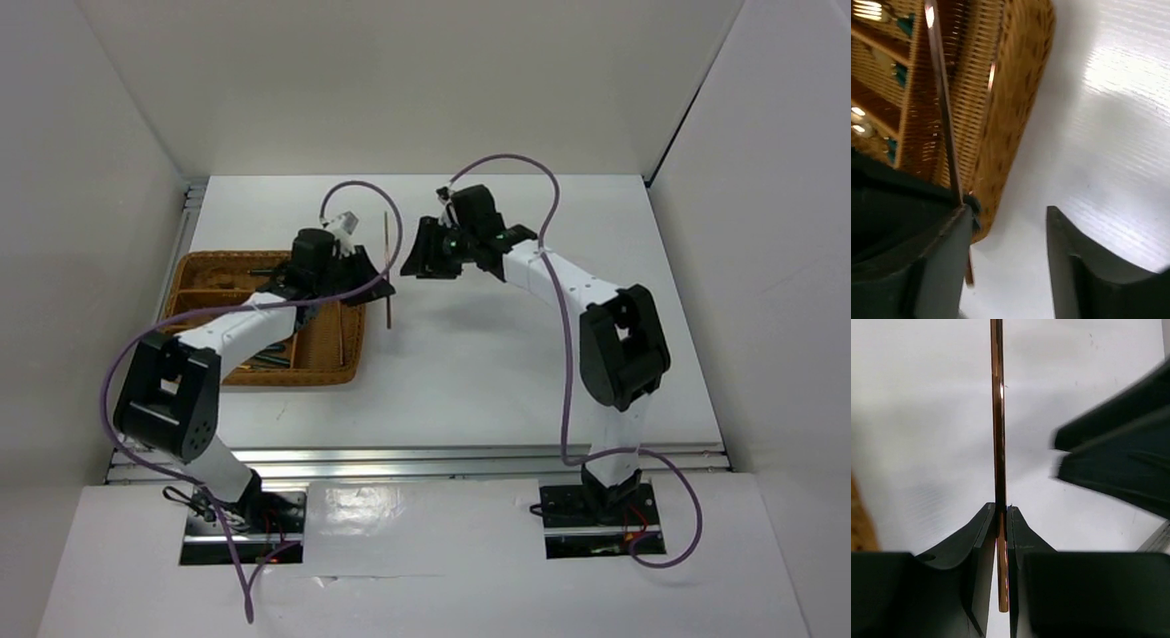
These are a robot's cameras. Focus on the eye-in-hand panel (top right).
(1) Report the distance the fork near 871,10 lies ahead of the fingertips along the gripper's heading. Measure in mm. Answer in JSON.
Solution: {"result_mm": 364}
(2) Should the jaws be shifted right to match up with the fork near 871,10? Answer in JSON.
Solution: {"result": false}
